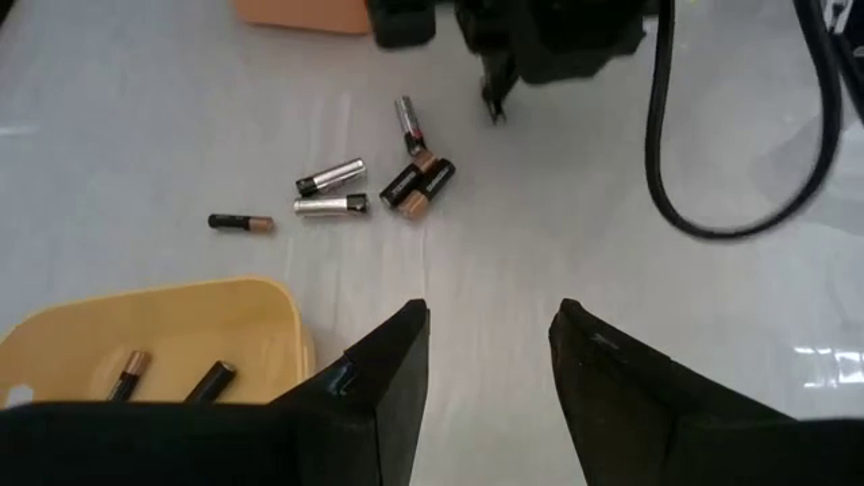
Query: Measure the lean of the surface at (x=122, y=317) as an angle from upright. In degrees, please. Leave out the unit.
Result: 13
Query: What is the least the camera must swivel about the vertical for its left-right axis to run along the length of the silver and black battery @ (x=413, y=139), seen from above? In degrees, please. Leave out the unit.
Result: 74
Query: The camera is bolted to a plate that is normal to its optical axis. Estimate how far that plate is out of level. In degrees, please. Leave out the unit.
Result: 24
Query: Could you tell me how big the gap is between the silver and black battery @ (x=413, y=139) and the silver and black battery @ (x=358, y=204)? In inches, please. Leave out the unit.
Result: 2
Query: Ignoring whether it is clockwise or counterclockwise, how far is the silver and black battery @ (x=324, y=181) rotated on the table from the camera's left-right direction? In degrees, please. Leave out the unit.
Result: 26
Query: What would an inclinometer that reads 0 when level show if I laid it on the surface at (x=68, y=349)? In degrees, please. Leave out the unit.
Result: 78
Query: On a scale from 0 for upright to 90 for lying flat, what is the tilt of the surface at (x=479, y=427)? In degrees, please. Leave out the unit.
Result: 90
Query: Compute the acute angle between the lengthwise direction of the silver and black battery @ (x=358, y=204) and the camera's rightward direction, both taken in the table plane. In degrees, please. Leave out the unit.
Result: 1
